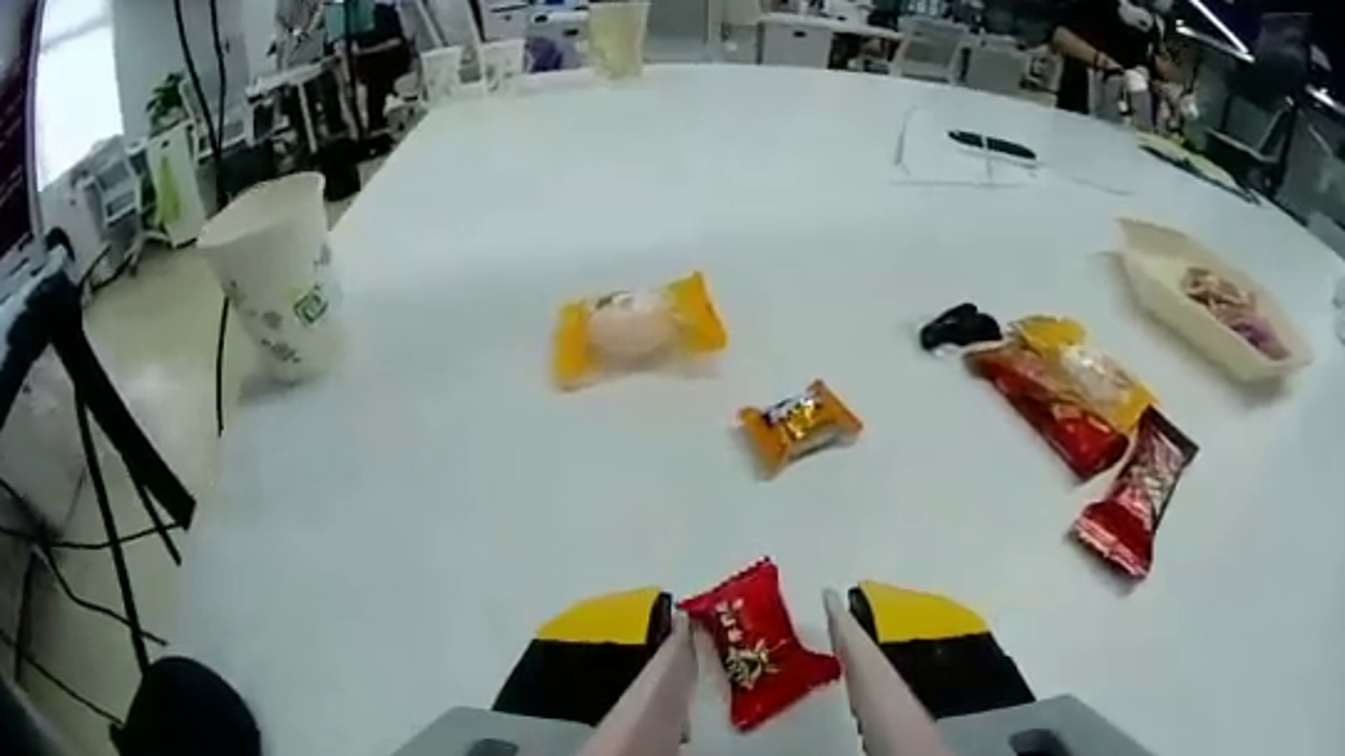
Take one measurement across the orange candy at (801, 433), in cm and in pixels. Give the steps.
Actual size ≈ 2.2 cm
Opposite edges: (786, 399), (811, 453)
Size in pixels = sqrt((811 - 786)^2 + (453 - 399)^2) = 60 px
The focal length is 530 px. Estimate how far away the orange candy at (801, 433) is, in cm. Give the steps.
Distance from the camera = focal length * actual size / size in pixels = 530 * 2.2 / 60 = 19.4 cm
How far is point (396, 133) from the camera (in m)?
2.78
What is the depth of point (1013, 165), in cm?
54.4
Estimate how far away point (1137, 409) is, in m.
0.20
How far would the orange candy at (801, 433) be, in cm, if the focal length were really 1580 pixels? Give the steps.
Distance from the camera = focal length * actual size / size in pixels = 1580 * 2.2 / 60 = 57.9 cm
